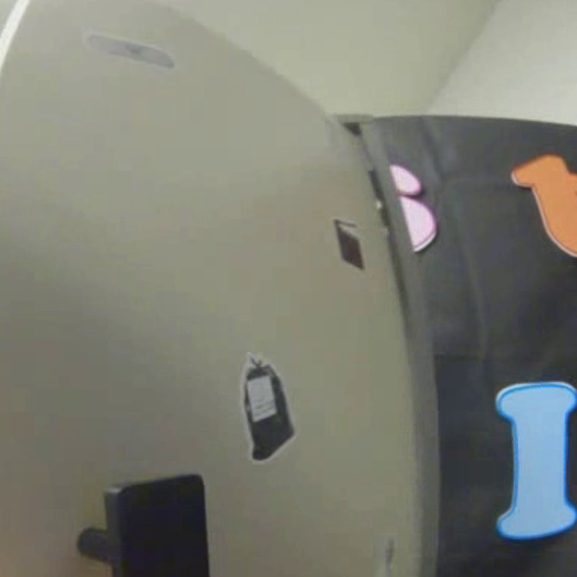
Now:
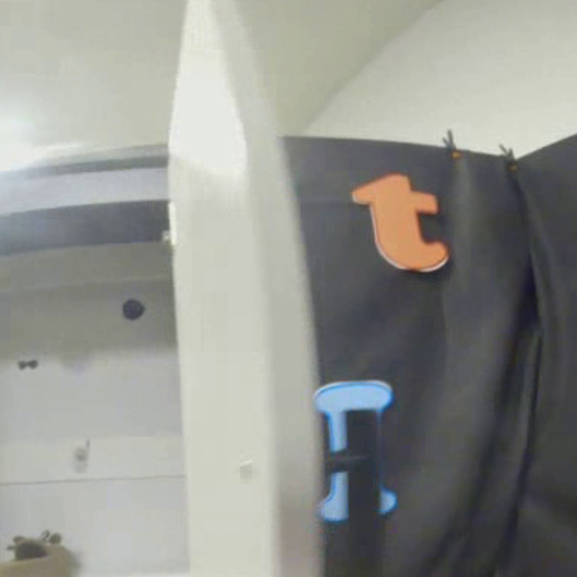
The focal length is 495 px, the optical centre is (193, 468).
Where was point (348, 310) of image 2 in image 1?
[529, 303]
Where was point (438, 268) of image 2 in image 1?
out of view
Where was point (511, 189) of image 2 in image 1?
out of view
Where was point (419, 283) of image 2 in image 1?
out of view
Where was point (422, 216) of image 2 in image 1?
out of view
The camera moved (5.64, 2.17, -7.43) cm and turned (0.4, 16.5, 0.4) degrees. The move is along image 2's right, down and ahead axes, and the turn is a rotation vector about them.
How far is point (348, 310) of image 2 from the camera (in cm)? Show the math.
In image 1: (529, 303)
Lens distortion: too large to triangulate
Depth by eye ≈ 81.6 cm
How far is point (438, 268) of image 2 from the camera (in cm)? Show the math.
In image 1: out of view, so can't triangulate
Depth by eye ≈ 76.6 cm
